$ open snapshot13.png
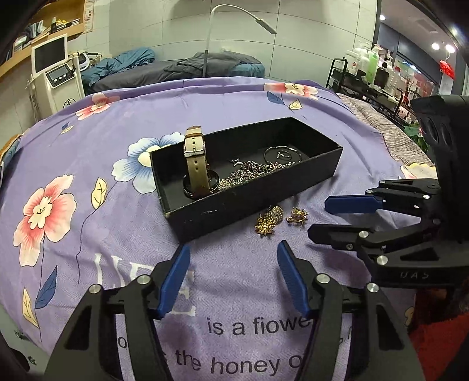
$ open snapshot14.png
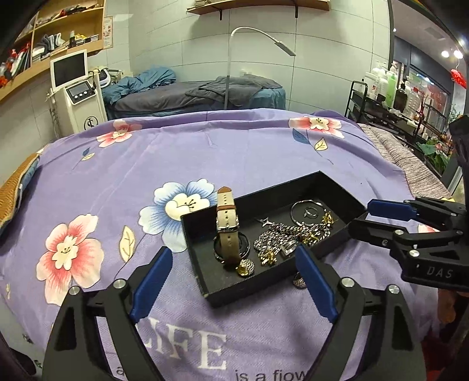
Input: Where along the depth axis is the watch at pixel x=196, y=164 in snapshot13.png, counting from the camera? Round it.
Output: 15 cm
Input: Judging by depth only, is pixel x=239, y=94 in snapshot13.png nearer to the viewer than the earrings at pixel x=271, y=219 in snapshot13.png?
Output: No
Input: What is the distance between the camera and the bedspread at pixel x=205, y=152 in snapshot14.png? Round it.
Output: 36 cm
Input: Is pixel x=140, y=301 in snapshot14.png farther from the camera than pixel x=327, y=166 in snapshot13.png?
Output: No
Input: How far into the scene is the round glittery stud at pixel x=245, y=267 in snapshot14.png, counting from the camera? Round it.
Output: 17 cm
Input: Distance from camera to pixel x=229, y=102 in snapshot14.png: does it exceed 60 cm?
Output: Yes
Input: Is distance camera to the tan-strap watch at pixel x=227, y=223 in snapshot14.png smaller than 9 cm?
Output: No
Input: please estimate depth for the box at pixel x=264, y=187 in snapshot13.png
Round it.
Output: 15 cm
